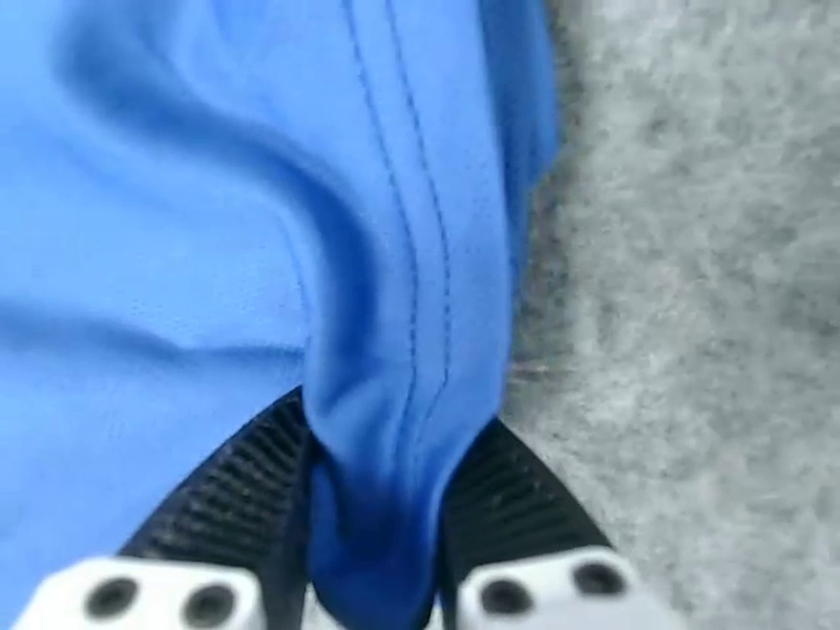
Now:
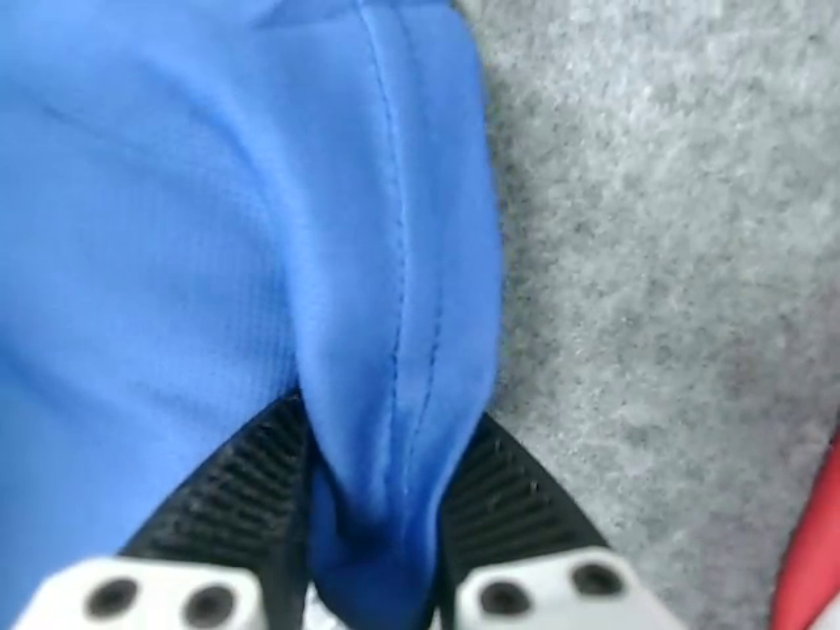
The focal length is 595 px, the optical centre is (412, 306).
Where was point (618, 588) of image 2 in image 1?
on the gripper
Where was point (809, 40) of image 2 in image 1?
out of view
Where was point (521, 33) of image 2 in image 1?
out of view
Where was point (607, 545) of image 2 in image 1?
on the gripper
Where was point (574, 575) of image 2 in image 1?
on the gripper
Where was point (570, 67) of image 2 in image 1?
out of view
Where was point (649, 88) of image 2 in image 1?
out of view
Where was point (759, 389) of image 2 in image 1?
out of view
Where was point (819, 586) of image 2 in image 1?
out of view
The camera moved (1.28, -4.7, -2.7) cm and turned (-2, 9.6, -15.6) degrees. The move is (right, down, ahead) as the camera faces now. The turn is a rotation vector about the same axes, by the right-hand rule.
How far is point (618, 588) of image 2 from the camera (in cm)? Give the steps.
Same point in image 1: it moves with the camera, so can't triangulate
Depth by eye ≈ 7.7 cm
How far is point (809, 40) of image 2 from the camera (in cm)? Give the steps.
Same point in image 1: out of view, so can't triangulate
Depth by eye ≈ 10.2 cm
